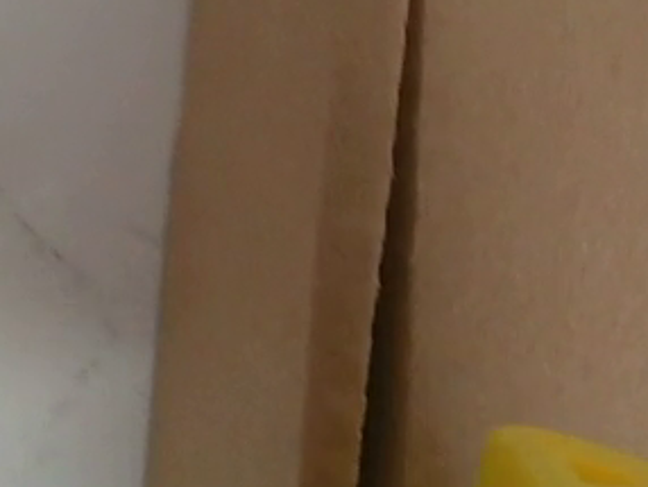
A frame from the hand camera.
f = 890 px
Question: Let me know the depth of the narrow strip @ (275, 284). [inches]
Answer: approx. 4.2 inches

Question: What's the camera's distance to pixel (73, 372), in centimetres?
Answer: approx. 13.2 centimetres

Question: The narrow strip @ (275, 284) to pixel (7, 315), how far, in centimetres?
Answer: approx. 4.5 centimetres

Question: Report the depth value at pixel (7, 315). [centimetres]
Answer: approx. 12.6 centimetres

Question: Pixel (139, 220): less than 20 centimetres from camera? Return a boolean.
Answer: true

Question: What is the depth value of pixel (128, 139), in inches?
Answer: approx. 5.3 inches

